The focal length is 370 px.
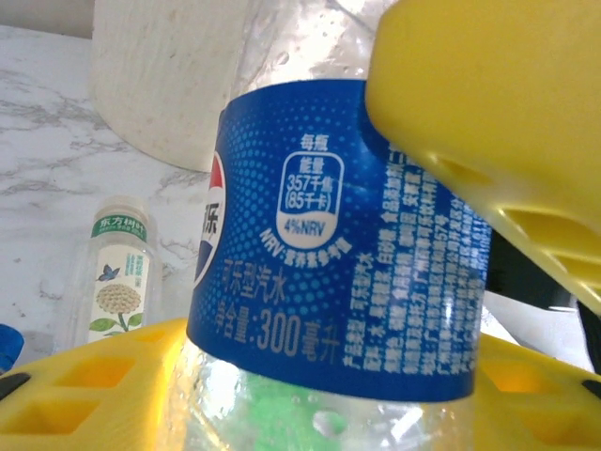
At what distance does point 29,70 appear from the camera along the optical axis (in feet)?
1.274

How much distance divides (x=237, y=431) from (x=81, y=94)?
45.4 centimetres

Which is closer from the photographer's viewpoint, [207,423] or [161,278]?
[207,423]

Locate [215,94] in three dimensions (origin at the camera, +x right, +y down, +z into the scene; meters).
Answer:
(-0.079, -0.122, 0.346)

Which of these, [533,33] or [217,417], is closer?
[533,33]

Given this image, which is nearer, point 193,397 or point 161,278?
point 193,397

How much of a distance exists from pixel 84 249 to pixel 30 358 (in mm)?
91

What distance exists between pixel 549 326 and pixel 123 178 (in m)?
0.646

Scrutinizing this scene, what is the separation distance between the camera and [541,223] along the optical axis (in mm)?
47

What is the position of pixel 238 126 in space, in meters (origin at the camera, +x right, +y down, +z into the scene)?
(-0.011, -0.017, 0.066)

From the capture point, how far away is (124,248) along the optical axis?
247 millimetres

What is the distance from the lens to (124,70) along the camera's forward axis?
1.151 feet

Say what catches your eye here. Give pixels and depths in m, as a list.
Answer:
- blue label (338, 254): 0.054 m

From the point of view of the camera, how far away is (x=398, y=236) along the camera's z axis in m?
0.054

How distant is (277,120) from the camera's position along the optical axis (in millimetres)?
60

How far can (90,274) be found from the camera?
224mm

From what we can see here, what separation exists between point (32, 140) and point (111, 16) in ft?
0.442

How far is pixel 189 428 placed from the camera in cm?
6.7
